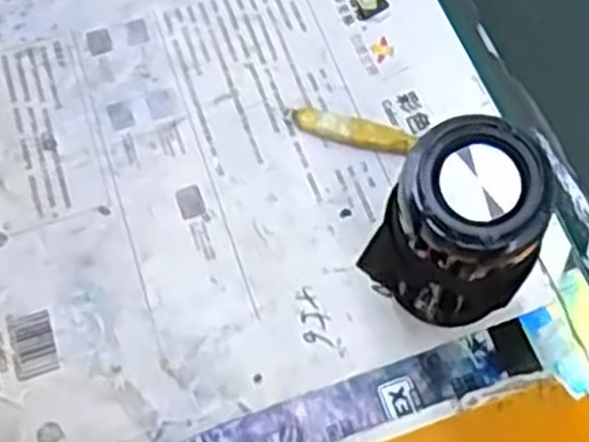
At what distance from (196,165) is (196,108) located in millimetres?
40

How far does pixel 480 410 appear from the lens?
1.497ft

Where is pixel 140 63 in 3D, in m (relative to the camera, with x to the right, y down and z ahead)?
(-0.100, -0.104, 0.544)

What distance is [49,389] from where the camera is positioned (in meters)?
0.462

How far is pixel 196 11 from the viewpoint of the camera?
1.839ft

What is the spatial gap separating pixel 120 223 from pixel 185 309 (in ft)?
0.220

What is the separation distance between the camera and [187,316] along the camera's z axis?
0.477m

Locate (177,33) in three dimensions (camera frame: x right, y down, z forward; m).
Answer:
(-0.077, -0.126, 0.552)

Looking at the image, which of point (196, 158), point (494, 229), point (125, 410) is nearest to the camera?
point (494, 229)

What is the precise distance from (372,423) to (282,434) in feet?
0.156

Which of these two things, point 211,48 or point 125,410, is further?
point 211,48

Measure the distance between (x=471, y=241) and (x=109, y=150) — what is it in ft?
0.856

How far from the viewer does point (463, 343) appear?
47.4 centimetres

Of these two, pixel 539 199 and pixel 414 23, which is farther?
pixel 414 23

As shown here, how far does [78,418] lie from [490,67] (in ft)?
1.065

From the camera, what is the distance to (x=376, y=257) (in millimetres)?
421

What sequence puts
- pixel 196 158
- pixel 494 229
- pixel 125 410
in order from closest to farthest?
pixel 494 229
pixel 125 410
pixel 196 158

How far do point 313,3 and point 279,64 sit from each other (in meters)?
0.055

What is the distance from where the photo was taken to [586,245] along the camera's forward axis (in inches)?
19.51

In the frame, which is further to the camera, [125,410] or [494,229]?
[125,410]

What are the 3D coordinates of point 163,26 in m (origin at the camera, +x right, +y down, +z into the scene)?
(-0.087, -0.130, 0.553)

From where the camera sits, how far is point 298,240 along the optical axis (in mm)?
496

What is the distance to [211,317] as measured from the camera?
1.564ft
